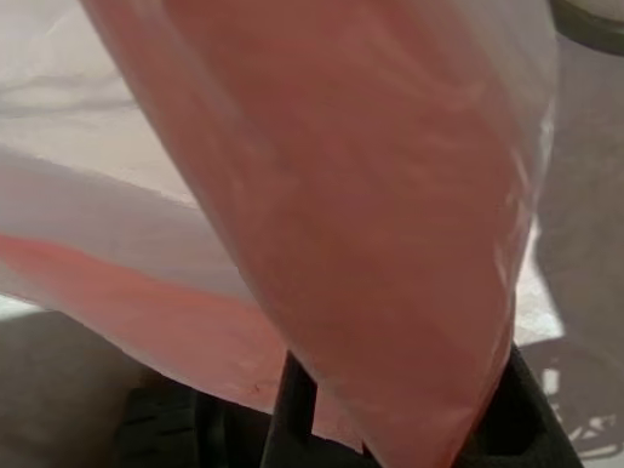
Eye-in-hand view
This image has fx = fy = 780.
From the camera, the spot at pixel (600, 434) is more distant than the spot at pixel (567, 119) by 224 millimetres.
Of the spot at pixel (591, 126) and the spot at pixel (614, 334), the more distant from the viewpoint is the spot at pixel (614, 334).
The range from the camera to the spot at pixel (572, 199) is 528 millimetres.
